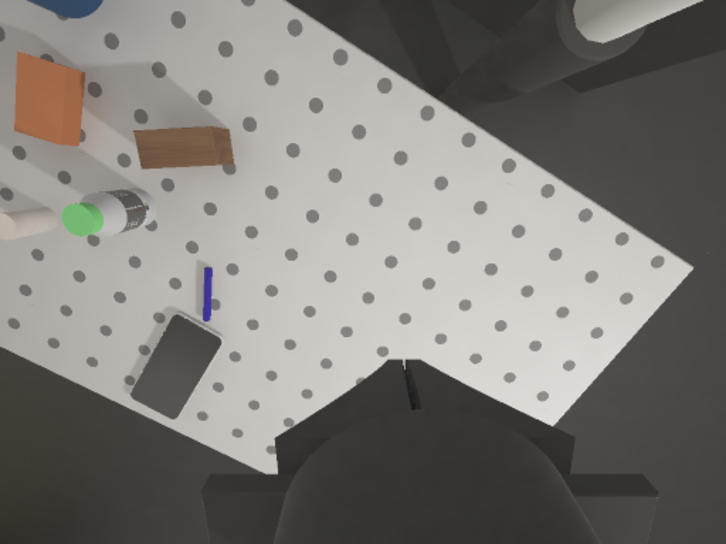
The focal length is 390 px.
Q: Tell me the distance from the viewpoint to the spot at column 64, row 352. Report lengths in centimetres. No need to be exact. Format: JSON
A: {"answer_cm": 50}
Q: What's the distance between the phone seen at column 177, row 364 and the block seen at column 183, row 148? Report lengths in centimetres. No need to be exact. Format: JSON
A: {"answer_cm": 27}
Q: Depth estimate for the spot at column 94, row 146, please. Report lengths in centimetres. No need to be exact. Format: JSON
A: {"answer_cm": 43}
